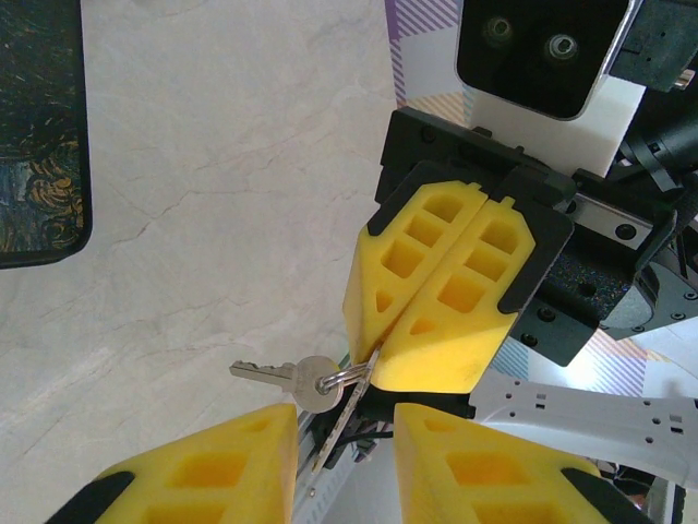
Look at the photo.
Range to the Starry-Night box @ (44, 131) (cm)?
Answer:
In this image, the depth of the Starry-Night box @ (44, 131) is roughly 13.9 centimeters.
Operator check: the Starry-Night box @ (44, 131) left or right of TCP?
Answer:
In this image, the Starry-Night box @ (44, 131) sits on the gripper's left.
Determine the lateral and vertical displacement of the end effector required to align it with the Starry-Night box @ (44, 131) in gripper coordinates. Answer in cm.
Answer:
The alignment correction needed for the Starry-Night box @ (44, 131) in the tool frame is 9.9 centimeters left and 5.0 centimeters up.
